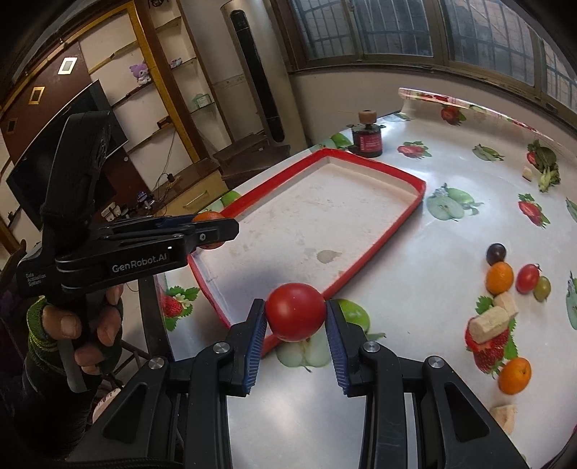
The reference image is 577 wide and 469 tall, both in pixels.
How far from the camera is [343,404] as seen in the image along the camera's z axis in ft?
0.484

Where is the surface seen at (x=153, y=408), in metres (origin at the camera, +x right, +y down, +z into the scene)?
(-0.042, 0.048, 0.043)

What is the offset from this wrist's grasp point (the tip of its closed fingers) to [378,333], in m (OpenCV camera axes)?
(0.076, 0.041, 0.053)

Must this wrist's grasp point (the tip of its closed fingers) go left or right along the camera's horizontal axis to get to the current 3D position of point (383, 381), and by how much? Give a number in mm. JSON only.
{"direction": "right", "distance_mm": 28}

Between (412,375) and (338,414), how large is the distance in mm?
119

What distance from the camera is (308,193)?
34.1 centimetres

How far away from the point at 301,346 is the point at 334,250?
0.378ft

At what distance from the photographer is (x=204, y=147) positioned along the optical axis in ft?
5.875

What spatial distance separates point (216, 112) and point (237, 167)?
0.959 metres

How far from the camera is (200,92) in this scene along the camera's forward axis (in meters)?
1.499

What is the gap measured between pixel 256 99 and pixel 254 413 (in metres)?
2.076

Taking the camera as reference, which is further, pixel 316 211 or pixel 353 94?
pixel 353 94

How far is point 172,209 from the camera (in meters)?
1.547

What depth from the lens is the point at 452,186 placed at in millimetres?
279

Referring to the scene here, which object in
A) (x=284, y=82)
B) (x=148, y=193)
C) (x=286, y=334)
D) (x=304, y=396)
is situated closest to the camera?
(x=286, y=334)

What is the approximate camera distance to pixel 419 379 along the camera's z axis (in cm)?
6.2

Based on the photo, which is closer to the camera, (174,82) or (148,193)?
(174,82)

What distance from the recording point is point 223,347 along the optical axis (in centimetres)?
7.9

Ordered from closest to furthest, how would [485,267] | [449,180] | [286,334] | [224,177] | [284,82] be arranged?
[286,334], [485,267], [449,180], [224,177], [284,82]

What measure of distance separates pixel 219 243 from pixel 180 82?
2060 mm

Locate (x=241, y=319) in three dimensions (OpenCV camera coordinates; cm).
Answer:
(-5.7, 7.6, 22.4)

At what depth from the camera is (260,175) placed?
38.0 cm

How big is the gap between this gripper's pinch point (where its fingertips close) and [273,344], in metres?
0.076

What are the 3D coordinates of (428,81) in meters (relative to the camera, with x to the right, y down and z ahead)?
(0.791, -0.987, 0.846)

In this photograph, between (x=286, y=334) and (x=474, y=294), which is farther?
(x=474, y=294)

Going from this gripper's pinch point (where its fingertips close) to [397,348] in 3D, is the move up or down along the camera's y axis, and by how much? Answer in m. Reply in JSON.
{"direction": "down", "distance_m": 0.052}

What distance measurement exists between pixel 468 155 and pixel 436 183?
164 mm
